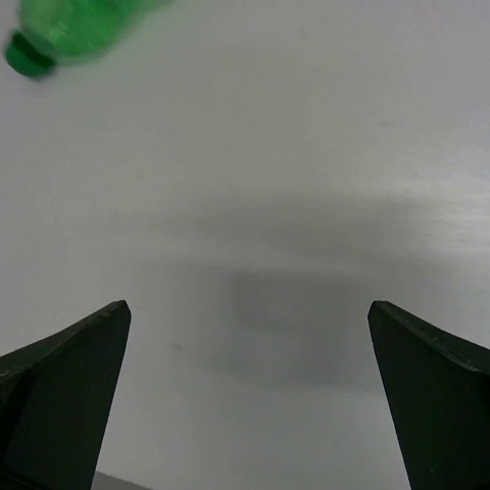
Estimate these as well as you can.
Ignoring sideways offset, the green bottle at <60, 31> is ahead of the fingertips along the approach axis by 21 cm.
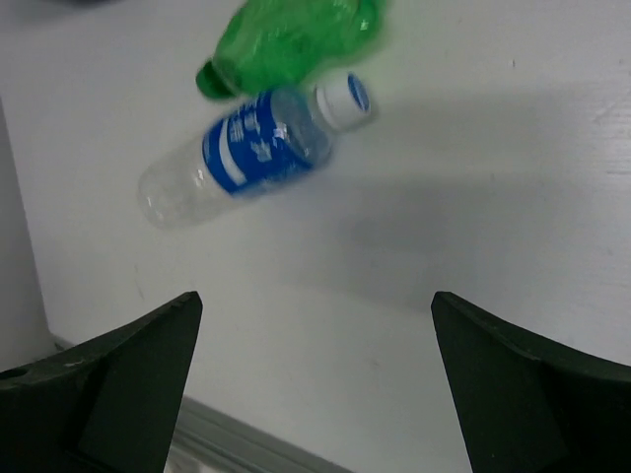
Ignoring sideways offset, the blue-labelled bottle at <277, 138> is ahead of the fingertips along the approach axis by 13 cm.
